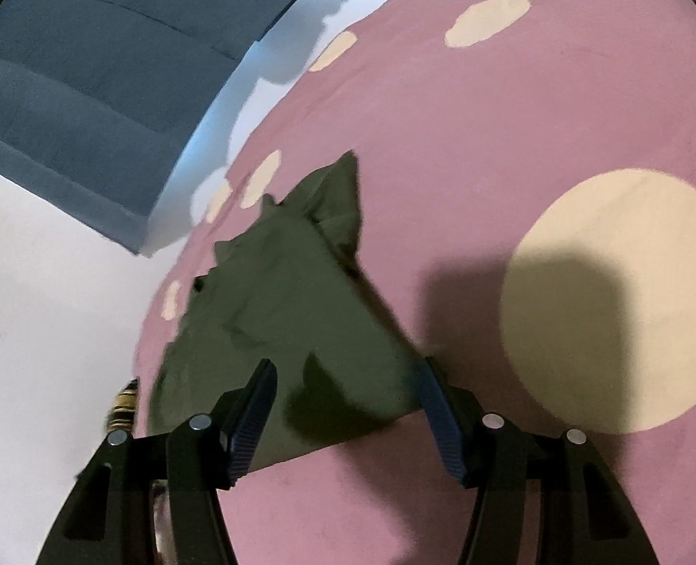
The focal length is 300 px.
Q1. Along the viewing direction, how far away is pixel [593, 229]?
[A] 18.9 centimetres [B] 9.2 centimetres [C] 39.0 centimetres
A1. [B]

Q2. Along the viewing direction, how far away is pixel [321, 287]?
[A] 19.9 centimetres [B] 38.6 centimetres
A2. [A]

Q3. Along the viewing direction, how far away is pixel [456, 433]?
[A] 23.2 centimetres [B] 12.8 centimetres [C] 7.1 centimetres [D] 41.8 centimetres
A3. [C]

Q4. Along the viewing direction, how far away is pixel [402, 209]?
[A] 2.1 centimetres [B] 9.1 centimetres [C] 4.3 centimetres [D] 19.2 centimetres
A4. [D]

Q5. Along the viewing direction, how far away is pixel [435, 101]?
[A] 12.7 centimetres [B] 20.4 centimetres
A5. [B]

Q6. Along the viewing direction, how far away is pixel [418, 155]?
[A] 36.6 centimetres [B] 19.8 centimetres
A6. [B]

